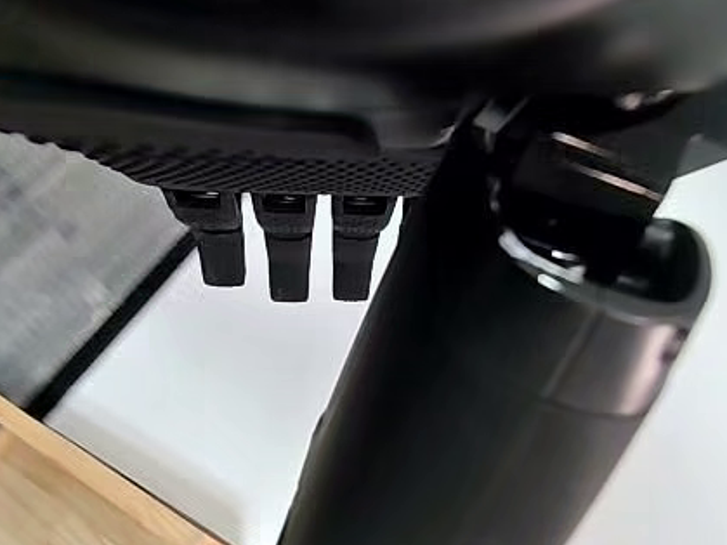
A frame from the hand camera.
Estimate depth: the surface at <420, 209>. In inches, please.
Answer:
3 inches.
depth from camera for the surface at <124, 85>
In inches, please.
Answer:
2 inches.
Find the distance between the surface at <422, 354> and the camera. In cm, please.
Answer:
7 centimeters.
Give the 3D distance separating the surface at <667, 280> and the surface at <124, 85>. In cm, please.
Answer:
6 centimeters.
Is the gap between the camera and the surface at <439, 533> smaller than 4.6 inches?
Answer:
Yes.
